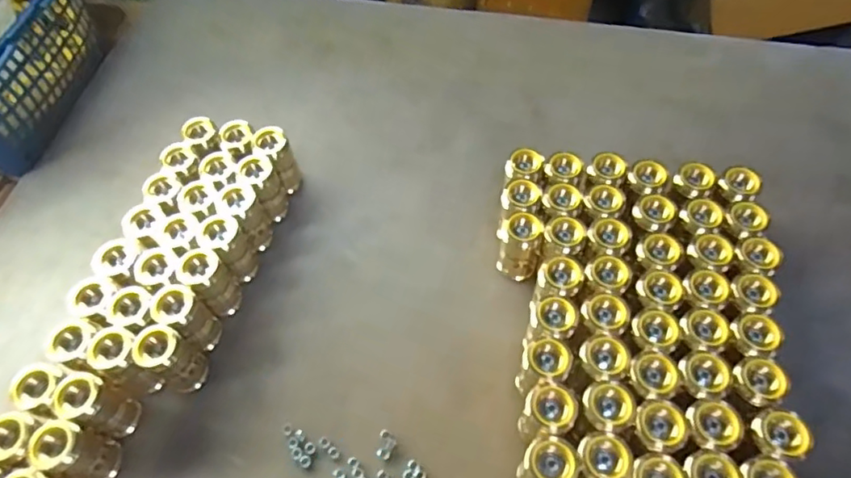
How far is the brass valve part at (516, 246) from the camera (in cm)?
44.8
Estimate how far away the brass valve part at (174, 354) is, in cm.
41.1
